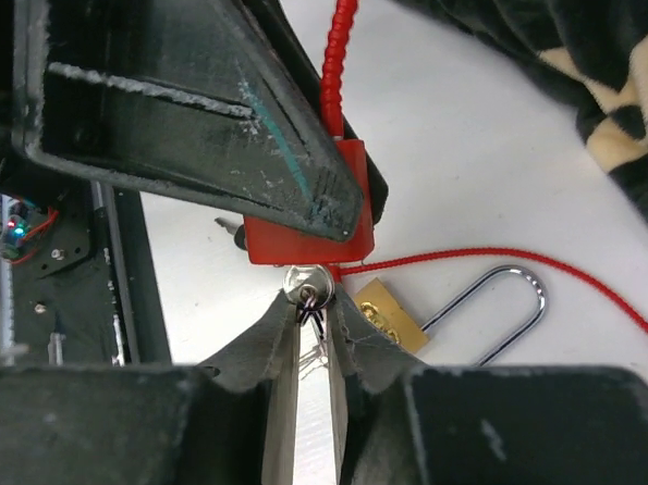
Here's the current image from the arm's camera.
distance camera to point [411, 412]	1.6 in
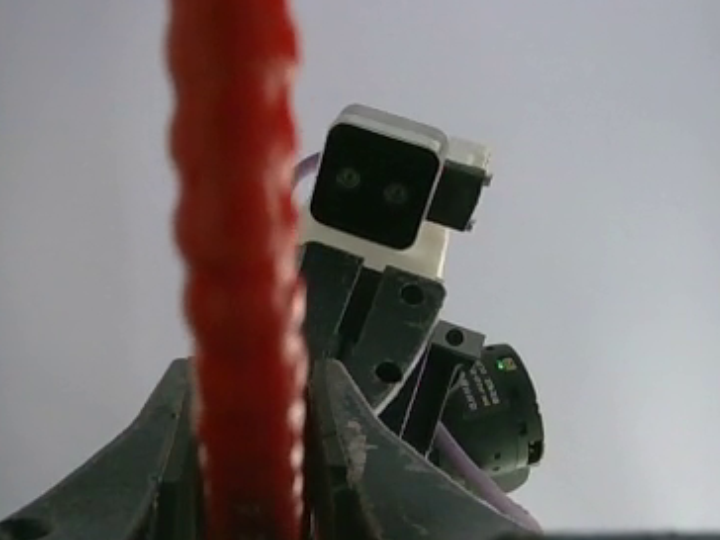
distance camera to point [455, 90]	34.4 in
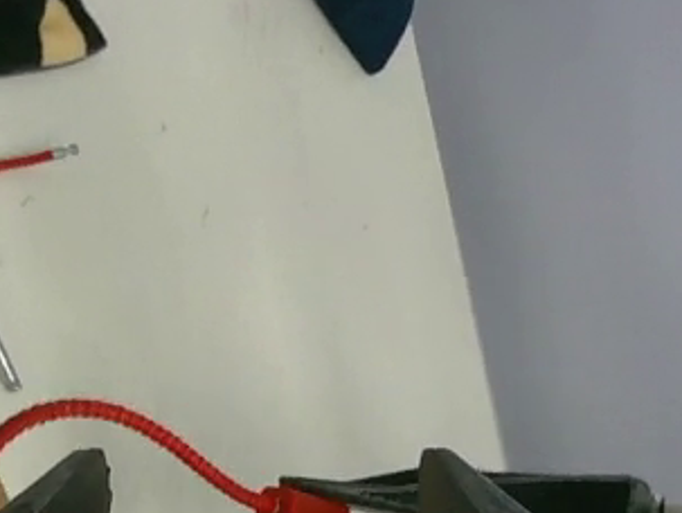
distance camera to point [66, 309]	17.3 in
